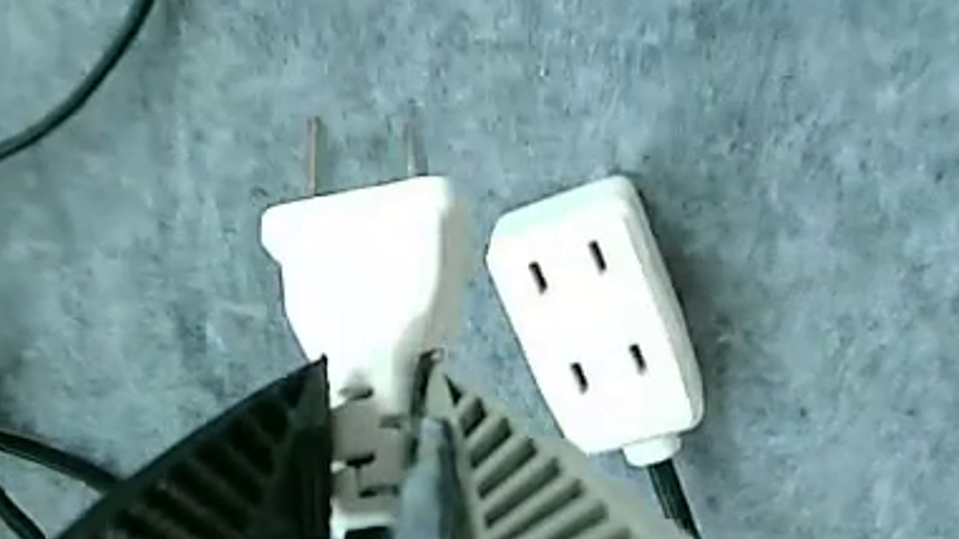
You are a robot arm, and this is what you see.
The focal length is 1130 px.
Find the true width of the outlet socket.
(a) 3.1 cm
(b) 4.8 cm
(a)

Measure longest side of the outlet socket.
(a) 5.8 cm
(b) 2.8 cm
(a)

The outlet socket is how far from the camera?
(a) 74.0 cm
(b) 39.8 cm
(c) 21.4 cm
(c)

